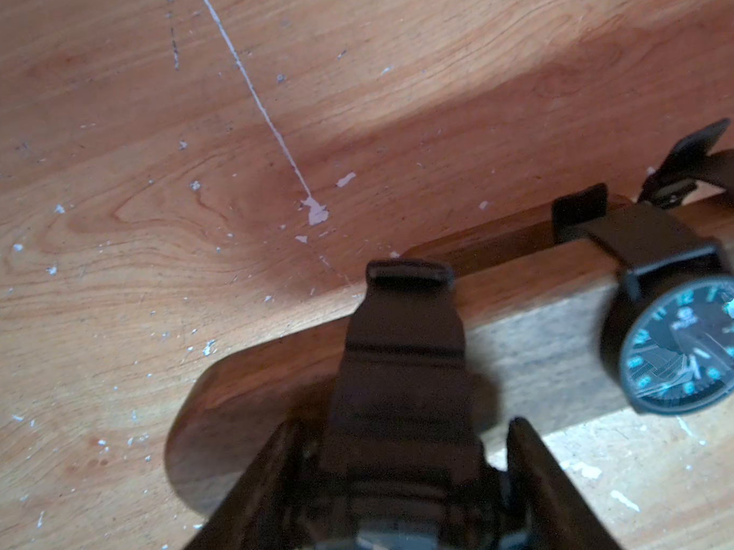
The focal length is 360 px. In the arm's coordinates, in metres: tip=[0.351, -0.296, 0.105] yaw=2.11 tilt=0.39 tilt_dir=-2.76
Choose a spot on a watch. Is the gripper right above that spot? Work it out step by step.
Watch: at (690, 319)
Where the gripper would land: (402, 438)
Error right in the picture ≈ 0.074 m
Error up in the picture ≈ 0.029 m
Picture right, in the arm's axes = (cos(yaw), sin(yaw)) = (cos(2.11), sin(2.11)) = (-0.513, 0.858)
Picture up, in the arm's axes = (-sin(yaw), cos(yaw)) = (-0.858, -0.513)
Move = error right × picture right + error up × picture up = 0.074 × (-0.513, 0.858) + 0.029 × (-0.858, -0.513) = (-0.063, 0.049) m
Goal = tip + move = (0.351, -0.296) + (-0.063, 0.049) = (0.288, -0.247) m
Distance to move = √((-0.063)² + 0.049²) = 0.080 m
Lined up (within 0.02 m)? 0.080 ≥ 0.02, so no
